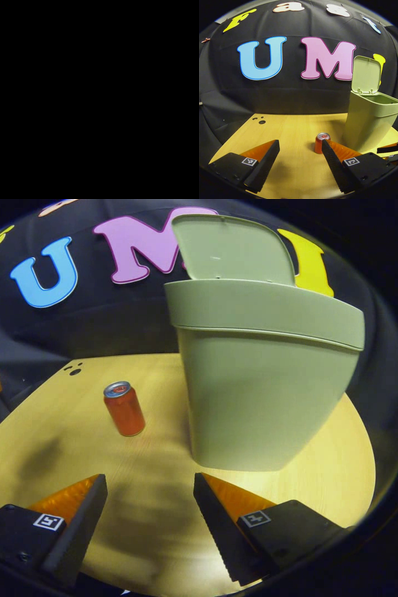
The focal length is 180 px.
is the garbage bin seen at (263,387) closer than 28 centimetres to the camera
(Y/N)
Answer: Y
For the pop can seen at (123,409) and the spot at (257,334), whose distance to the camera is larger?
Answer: The pop can seen at (123,409)
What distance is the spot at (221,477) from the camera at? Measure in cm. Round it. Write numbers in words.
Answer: Twenty-six centimetres
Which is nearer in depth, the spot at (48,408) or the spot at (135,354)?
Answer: The spot at (48,408)
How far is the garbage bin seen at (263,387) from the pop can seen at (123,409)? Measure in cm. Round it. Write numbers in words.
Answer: Twenty-three centimetres
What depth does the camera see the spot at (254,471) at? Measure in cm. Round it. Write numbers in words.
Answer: Twenty-seven centimetres
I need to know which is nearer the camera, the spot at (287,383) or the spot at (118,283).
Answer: The spot at (287,383)
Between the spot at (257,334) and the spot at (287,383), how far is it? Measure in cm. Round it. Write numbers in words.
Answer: Six centimetres
